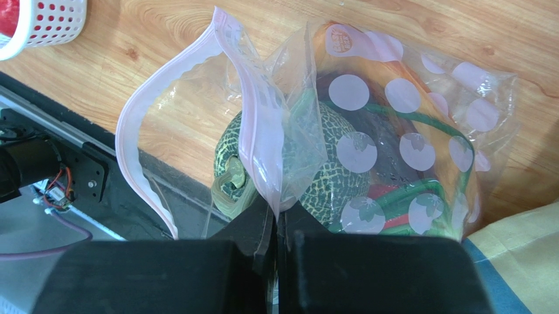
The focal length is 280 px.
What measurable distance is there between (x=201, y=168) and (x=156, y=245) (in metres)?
0.337

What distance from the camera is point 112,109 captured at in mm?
376

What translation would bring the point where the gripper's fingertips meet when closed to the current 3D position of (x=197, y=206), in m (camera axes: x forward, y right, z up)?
(0.231, -0.105, -0.052)

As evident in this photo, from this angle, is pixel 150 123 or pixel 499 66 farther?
pixel 150 123

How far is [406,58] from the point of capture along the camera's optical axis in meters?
0.253

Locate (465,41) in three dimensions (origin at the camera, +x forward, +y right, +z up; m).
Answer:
(0.240, 0.164, 0.099)

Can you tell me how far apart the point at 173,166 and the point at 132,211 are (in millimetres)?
110

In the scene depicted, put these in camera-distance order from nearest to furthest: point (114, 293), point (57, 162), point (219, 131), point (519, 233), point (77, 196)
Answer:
point (114, 293) → point (519, 233) → point (219, 131) → point (57, 162) → point (77, 196)

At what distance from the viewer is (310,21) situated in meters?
0.272

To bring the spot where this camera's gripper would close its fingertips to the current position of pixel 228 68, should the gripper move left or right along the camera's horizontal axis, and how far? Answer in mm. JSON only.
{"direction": "left", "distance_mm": 51}

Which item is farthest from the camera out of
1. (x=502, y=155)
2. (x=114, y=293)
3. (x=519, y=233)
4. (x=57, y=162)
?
(x=57, y=162)

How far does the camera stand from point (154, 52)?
0.333 meters

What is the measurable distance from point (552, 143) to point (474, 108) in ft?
0.235

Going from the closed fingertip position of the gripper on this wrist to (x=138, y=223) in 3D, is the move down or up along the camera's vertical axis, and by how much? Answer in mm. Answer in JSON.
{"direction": "down", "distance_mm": 84}

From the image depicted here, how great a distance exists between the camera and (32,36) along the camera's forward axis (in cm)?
29.2

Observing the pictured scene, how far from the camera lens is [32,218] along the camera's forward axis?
494 mm

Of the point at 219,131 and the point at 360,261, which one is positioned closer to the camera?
the point at 360,261

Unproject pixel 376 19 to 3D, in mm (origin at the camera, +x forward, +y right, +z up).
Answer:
(255, 92, 125)

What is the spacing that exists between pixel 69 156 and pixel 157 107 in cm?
17.8

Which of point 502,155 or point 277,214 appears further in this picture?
point 502,155

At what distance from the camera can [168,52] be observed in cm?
32.7

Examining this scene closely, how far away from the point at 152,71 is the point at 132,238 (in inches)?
10.03

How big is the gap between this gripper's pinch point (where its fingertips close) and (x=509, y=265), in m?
0.193

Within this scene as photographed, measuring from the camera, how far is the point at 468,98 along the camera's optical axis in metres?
0.248

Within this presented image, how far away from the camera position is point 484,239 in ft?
0.718

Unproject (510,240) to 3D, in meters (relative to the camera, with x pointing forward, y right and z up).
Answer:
(0.211, 0.178, -0.064)

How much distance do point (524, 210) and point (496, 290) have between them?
107 millimetres
